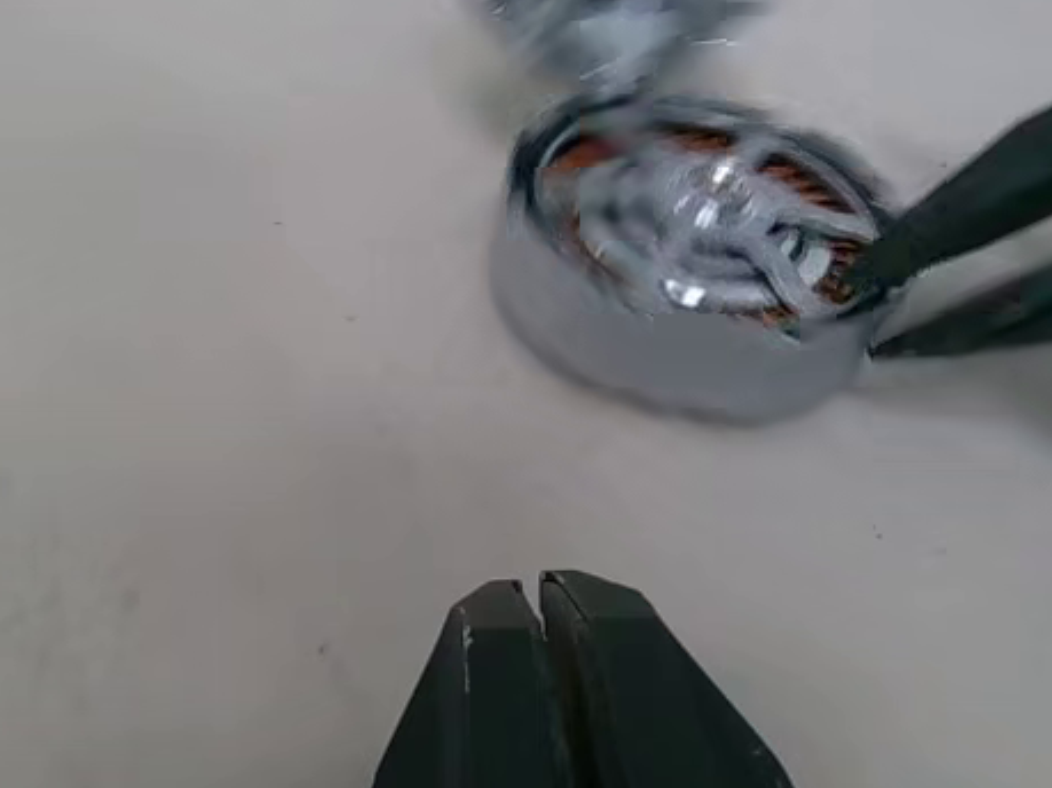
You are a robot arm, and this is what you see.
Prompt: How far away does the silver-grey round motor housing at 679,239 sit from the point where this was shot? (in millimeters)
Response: 181

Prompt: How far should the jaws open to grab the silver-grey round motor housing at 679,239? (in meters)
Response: 0.083

